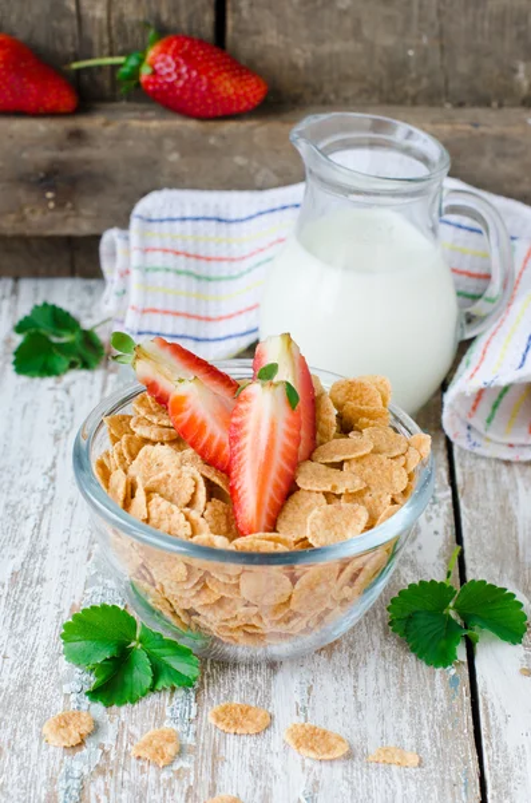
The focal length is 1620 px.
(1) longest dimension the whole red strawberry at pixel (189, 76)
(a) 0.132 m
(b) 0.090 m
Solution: (b) 0.090 m
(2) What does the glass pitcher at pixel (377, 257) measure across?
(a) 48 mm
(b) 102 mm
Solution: (b) 102 mm
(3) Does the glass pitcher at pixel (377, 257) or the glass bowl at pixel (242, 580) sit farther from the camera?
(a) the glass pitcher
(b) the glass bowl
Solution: (a) the glass pitcher
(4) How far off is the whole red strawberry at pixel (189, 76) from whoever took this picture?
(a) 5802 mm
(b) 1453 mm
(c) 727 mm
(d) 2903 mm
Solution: (c) 727 mm
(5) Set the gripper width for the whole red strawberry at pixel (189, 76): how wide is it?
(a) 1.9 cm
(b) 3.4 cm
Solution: (b) 3.4 cm
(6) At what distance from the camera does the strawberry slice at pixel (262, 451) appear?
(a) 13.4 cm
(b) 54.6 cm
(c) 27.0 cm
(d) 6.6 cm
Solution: (b) 54.6 cm
